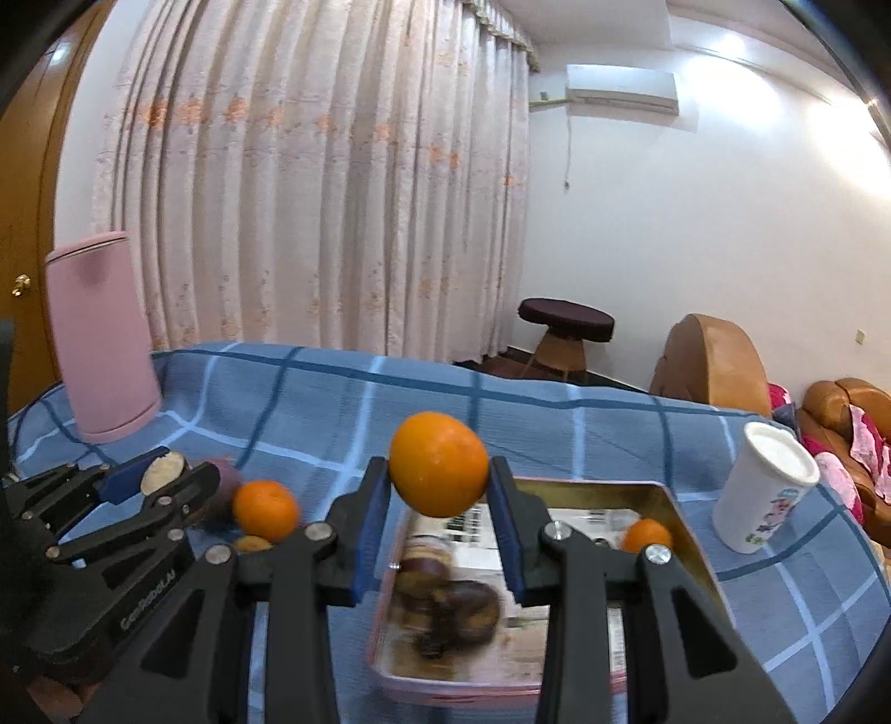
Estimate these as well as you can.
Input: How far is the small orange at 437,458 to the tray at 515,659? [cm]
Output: 14.3
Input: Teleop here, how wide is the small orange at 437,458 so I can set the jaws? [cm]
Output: 3.7
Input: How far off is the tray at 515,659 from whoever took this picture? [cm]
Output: 14.1
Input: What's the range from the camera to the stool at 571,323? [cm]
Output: 183.2
